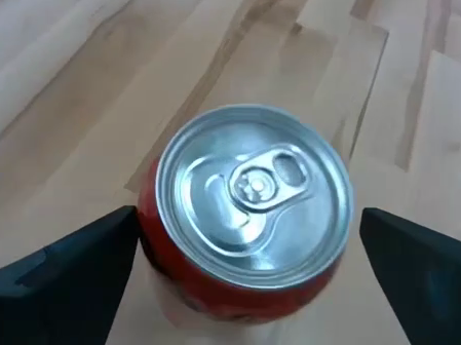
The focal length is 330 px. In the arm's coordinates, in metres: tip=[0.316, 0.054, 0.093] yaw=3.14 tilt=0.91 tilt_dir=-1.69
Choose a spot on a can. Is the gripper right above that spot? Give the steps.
Can: pixel (243, 206)
Going straight down, the gripper lands at: (251, 221)
Gap right in the image ≈ -0.005 m
Gap up in the image ≈ -0.001 m
Image right, in the arm's axes = (cos(yaw), sin(yaw)) = (cos(3.14), sin(3.14)) = (-1.000, 0.002)
Image up, in the arm's axes = (-sin(yaw), cos(yaw)) = (-0.002, -1.000)
Move = gap right × image right + gap up × image up = -0.005 × (-1.000, 0.002) + (-0.001) × (-0.002, -1.000) = (0.005, 0.001) m
New position = tip + move = (0.316, 0.054) + (0.005, 0.001) = (0.321, 0.055) m
Length of the move = √(0.005² + 0.001²) = 0.005 m
Lined up (within 0.02 m)? 0.005 < 0.02, so yes
